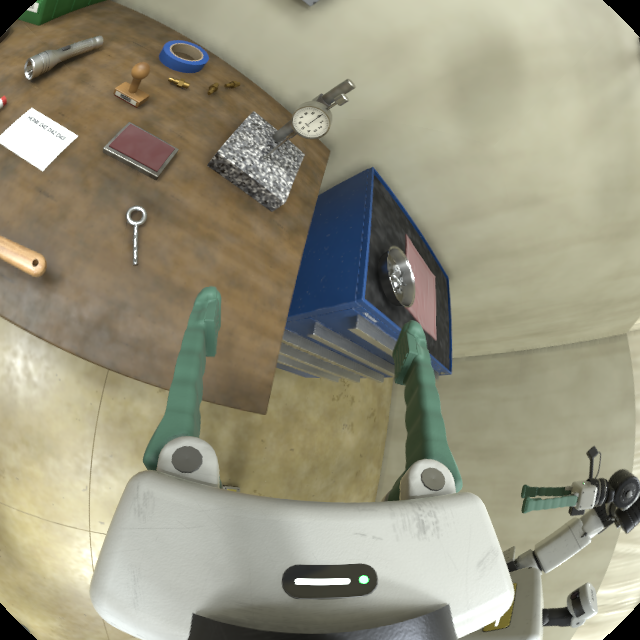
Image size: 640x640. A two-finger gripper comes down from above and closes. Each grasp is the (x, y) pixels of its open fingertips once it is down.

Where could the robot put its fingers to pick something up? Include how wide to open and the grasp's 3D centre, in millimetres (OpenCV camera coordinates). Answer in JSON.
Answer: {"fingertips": [[127, 74], [148, 84]], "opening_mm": 46, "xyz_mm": [-281, -373, 196]}

